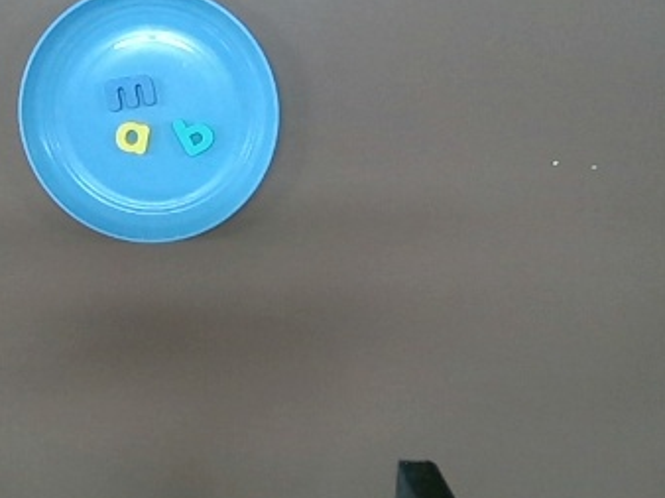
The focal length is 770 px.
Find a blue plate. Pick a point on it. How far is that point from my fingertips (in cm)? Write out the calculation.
Where the fingertips would meet: pixel (174, 478), depth ~ 16.4 cm
Blue plate: pixel (148, 93), depth ~ 59.4 cm
Ahead = object depth - fingertip depth = 59.4 - 16.4 = 43.0 cm
Right of the fingertips ~ -4.7 cm
Down from the fingertips ~ -13.7 cm
Distance = sqrt(ahead**2 + right**2 + down**2) = sqrt(43.0**2 + (-4.7)**2 + (-13.7)**2) = 45.4 cm
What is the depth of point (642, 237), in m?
0.63
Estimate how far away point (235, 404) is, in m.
0.65
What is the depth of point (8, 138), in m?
0.61
